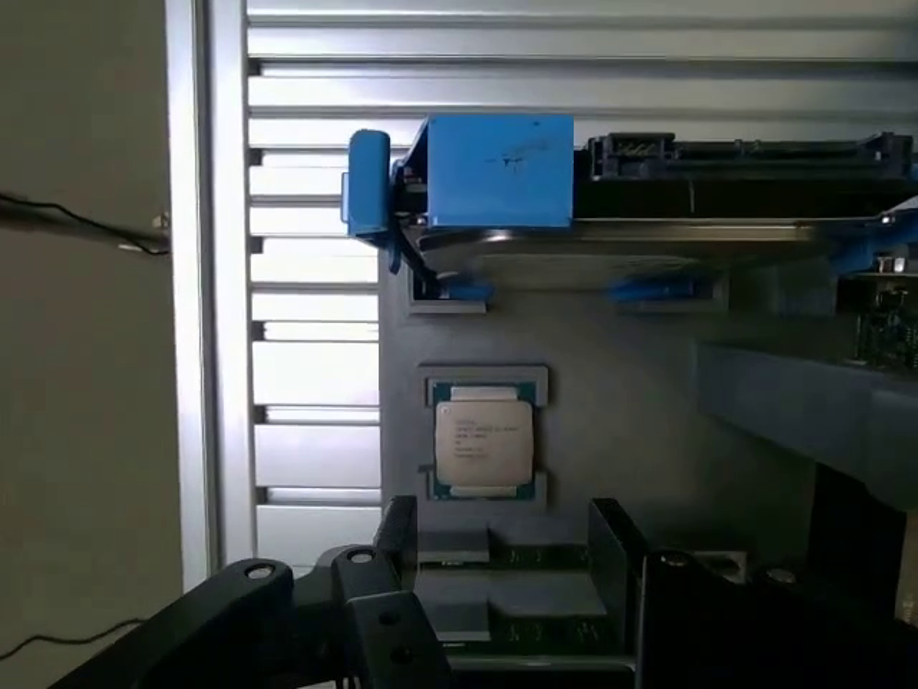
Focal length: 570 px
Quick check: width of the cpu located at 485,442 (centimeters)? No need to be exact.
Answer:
4 centimetres
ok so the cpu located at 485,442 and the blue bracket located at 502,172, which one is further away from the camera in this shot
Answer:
the cpu
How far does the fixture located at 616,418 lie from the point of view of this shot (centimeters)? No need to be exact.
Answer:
25 centimetres
